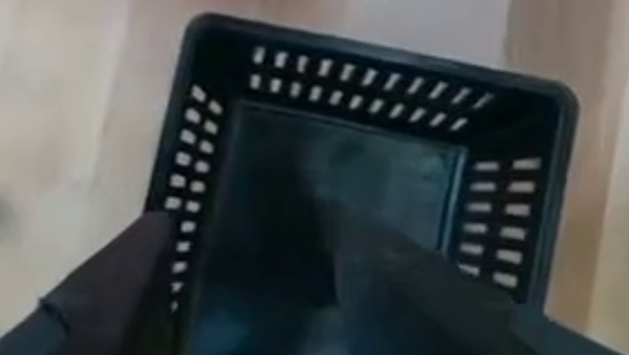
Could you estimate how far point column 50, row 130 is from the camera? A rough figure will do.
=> It's roughly 257 millimeters from the lens.
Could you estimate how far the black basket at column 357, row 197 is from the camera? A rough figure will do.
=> It's roughly 264 millimeters from the lens.
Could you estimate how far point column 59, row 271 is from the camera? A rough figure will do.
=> It's roughly 256 millimeters from the lens.
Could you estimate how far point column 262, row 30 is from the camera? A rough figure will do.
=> It's roughly 210 millimeters from the lens.
